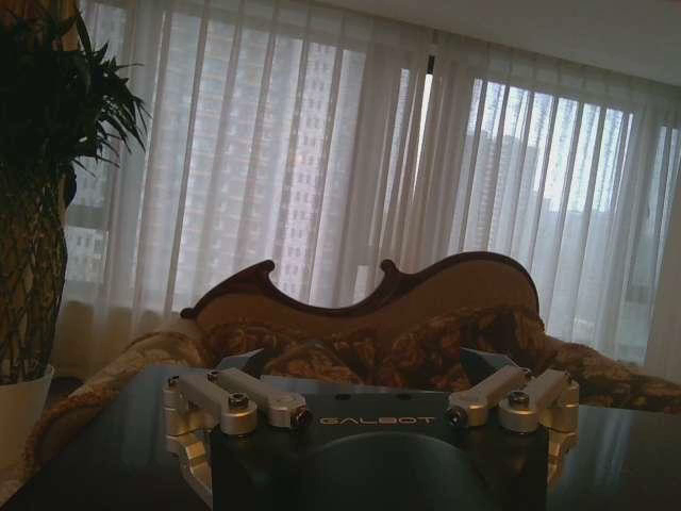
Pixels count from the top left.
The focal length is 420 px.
<question>Please determine how far apart the point at (x=475, y=157) and the point at (x=183, y=118) are. Give it in cm.</question>
<answer>176</answer>
<question>The point at (x=635, y=259) and the point at (x=304, y=233): which of them is farther from the lens?</question>
<answer>point at (x=635, y=259)</answer>
<question>Are the camera and the point at (x=183, y=118) separated by more than 500 cm? Write 1 for yes and 0 for no.</question>
<answer>0</answer>
<question>Checking: how far is the point at (x=113, y=328) from my camera right now, in cm?</question>
<answer>235</answer>
<question>Estimate the distance between the camera and the point at (x=548, y=199). Give it in cm.</question>
<answer>272</answer>
<question>Depth estimate for the point at (x=368, y=290), please. Give it in cm.</question>
<answer>255</answer>
<question>Any idea how far the point at (x=304, y=233) is from the point at (x=113, y=328), in cm?</question>
<answer>121</answer>
